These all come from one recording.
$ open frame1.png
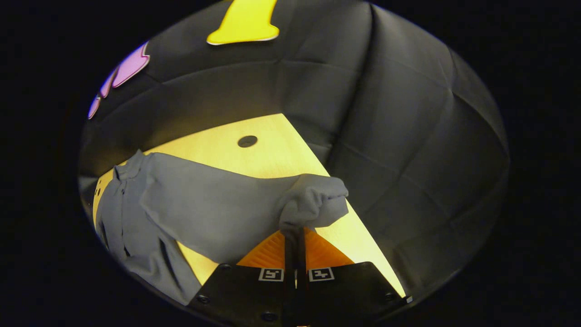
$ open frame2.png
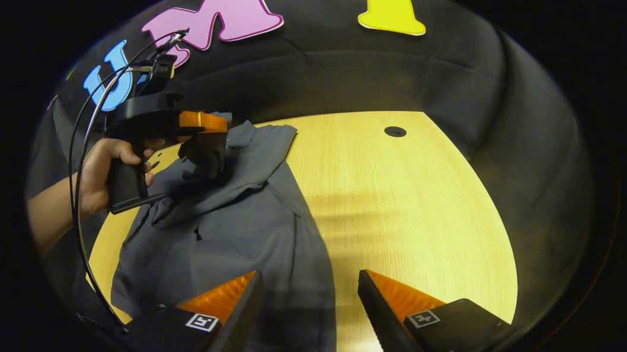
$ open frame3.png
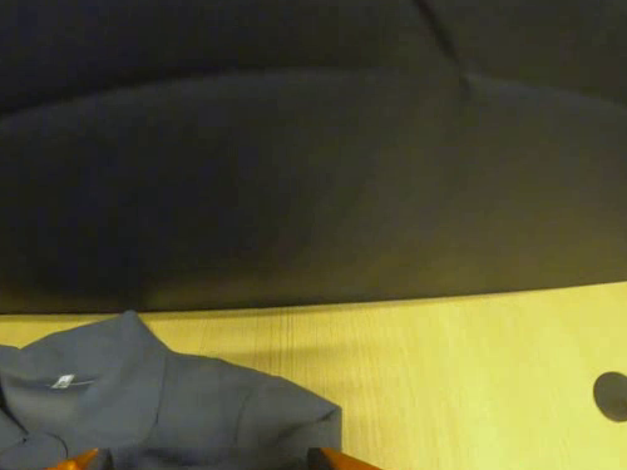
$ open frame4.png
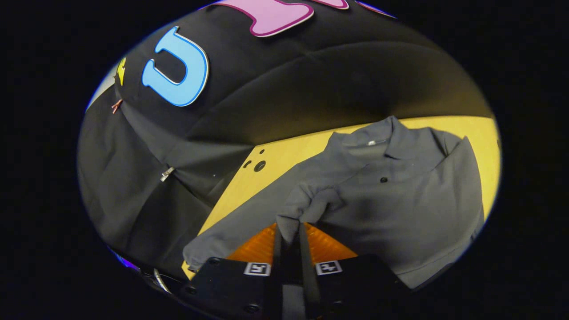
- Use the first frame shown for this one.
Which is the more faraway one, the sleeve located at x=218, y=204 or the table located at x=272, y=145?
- the table
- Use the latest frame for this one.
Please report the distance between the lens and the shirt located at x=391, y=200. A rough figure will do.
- 17cm
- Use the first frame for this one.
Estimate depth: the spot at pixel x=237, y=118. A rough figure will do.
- 42cm
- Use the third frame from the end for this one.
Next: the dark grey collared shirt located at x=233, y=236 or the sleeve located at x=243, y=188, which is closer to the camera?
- the dark grey collared shirt
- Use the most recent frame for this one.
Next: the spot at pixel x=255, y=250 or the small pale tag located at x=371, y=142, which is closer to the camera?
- the spot at pixel x=255, y=250
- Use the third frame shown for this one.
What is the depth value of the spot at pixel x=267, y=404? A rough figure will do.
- 25cm
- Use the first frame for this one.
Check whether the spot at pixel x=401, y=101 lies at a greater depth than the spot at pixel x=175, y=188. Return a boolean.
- true
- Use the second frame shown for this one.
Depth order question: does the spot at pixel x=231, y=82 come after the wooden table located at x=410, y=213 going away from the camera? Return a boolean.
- true
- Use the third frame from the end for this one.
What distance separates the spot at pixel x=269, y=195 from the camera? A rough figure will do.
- 33cm
